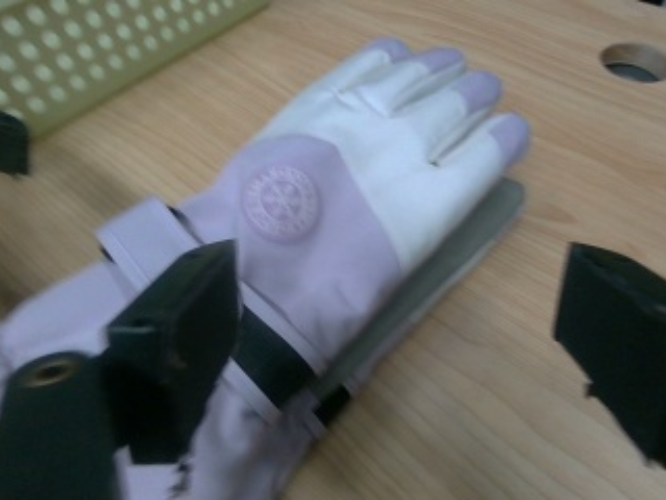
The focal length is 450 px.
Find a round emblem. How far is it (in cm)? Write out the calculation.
Position in the image: (282, 203)
Edge pixels: (244, 204), (317, 204)
Apparent size = 317 - 244 = 73 px
Real size ≈ 2.7 cm
Distance from the camera = focal length × real size / apparent size = 450 × 2.7 / 73 = 16.6 cm
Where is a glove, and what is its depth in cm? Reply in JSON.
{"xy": [371, 165], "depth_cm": 18.1}
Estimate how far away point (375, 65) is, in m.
0.223
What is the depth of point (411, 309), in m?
0.189
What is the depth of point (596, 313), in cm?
8.4
